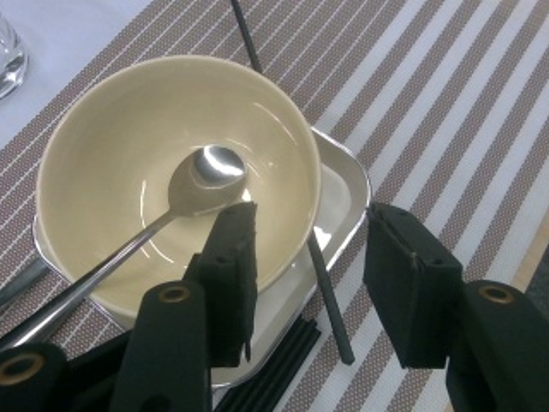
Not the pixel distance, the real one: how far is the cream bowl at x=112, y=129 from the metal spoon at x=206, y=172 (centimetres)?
5.1 centimetres

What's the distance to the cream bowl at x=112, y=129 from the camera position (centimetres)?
18.4 centimetres

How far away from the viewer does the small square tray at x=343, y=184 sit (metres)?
0.228 metres

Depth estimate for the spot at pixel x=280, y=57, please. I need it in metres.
0.257 metres

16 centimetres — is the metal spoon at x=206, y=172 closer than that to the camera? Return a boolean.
false

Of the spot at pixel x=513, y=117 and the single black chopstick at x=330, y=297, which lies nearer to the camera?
the single black chopstick at x=330, y=297

